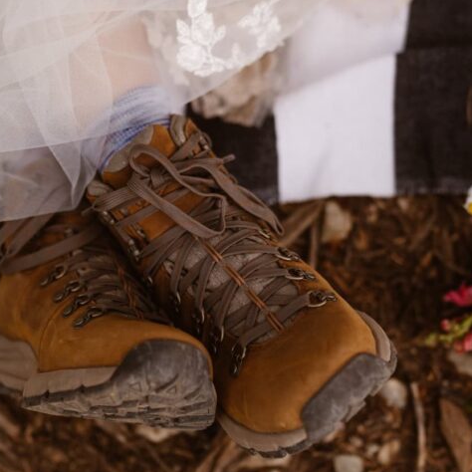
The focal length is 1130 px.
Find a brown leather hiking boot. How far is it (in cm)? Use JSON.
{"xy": [241, 292], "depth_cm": 76.3}
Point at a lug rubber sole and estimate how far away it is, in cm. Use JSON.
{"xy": [101, 389], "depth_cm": 68.9}
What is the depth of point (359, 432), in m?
0.954
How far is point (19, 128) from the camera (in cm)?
75.7
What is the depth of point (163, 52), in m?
0.814
